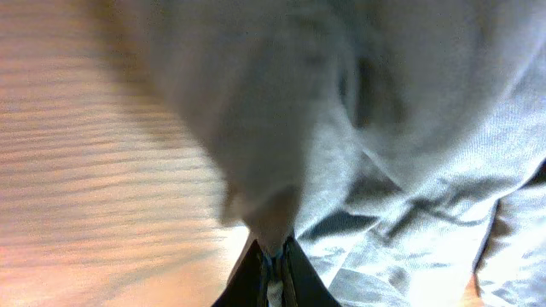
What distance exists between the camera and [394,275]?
0.581 ft

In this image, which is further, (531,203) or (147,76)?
(531,203)

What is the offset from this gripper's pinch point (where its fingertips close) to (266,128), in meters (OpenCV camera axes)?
(-0.003, -0.045, 0.022)

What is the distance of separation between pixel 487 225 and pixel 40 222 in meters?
0.231

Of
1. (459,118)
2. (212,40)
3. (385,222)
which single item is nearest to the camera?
(212,40)

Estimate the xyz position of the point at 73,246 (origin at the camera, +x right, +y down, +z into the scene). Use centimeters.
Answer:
(-9.7, 4.4, 13.1)

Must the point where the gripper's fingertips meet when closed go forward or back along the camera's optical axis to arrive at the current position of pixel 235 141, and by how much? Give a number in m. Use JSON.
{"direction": "forward", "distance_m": 0.023}

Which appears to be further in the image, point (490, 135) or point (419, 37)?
point (490, 135)

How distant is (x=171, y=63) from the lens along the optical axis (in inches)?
3.84

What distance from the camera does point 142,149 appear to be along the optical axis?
11.2cm

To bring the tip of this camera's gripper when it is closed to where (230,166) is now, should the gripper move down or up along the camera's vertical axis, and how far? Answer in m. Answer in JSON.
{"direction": "up", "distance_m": 0.028}

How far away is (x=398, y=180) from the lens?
0.447 ft

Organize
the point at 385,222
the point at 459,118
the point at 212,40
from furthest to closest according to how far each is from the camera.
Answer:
the point at 385,222 > the point at 459,118 > the point at 212,40

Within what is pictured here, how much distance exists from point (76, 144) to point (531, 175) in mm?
218

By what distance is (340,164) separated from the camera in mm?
130

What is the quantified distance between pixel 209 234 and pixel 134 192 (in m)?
0.042

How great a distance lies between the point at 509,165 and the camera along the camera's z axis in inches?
5.56

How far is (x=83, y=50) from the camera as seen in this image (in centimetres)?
9.1

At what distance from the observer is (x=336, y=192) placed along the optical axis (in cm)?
13.8

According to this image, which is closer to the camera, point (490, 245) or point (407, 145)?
point (407, 145)

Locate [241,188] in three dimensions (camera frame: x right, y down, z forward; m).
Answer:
(-0.016, 0.016, 0.129)

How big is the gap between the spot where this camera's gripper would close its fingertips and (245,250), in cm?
6.1

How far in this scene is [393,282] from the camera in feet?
0.592

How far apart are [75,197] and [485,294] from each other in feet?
0.843

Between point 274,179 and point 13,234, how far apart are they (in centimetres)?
12.0

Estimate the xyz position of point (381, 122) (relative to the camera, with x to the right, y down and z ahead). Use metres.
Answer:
(0.046, -0.014, 0.120)
